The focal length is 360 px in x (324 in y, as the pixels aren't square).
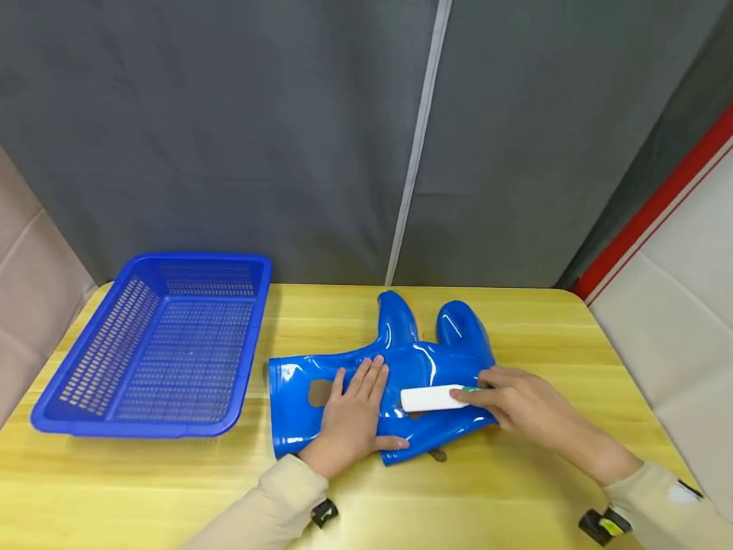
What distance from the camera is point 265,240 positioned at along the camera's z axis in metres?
0.64

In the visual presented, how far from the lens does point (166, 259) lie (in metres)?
0.63

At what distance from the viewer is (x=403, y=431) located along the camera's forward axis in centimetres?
51.4

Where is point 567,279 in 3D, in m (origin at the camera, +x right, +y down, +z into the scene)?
(0.429, 0.010, 0.804)

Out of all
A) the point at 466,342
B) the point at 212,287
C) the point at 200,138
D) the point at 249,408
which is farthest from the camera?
the point at 212,287

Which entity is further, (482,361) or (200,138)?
(482,361)

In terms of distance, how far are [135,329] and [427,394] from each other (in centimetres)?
50.6

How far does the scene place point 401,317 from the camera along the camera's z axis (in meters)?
0.60

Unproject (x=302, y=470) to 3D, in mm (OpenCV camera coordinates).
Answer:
(-71, 241, 391)

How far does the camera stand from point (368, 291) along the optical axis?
2.413 feet

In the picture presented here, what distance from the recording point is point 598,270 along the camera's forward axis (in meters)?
0.74

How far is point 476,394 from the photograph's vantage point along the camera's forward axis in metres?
0.46

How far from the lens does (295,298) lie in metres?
0.70

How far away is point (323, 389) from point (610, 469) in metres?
0.36

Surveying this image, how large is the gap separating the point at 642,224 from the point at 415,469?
0.58m

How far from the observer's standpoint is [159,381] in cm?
56.2

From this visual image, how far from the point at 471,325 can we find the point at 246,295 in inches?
16.65

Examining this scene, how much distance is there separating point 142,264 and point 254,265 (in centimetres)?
20.3

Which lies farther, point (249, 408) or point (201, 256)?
point (201, 256)

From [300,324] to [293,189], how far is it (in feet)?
0.90

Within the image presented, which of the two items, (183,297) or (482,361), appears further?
(183,297)

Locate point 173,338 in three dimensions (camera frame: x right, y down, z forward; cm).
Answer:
(-35.0, 12.8, 61.9)

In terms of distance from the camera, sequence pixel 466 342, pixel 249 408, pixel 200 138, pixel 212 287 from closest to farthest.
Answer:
pixel 200 138, pixel 249 408, pixel 466 342, pixel 212 287
